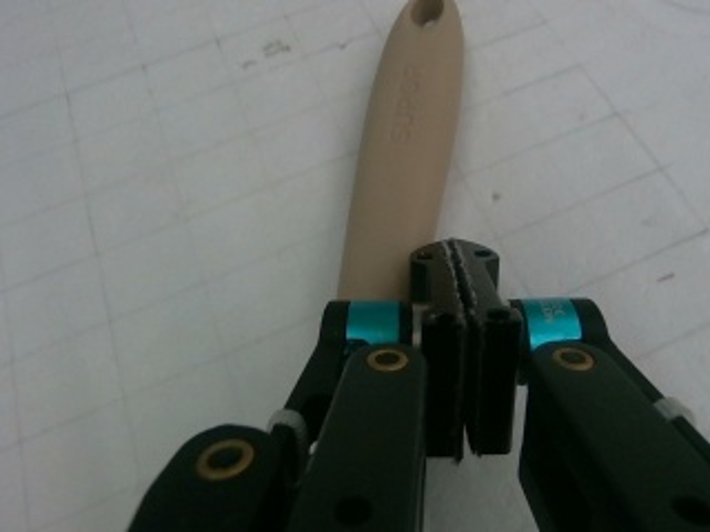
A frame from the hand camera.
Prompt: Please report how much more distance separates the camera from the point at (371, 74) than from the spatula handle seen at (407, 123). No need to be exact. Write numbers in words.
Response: Four centimetres.

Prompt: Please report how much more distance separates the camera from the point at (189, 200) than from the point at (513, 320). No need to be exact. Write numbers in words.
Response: Six centimetres.

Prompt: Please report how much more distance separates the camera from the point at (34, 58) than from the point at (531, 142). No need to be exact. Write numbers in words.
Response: Four centimetres.

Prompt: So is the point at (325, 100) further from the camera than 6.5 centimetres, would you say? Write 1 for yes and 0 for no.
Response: 1

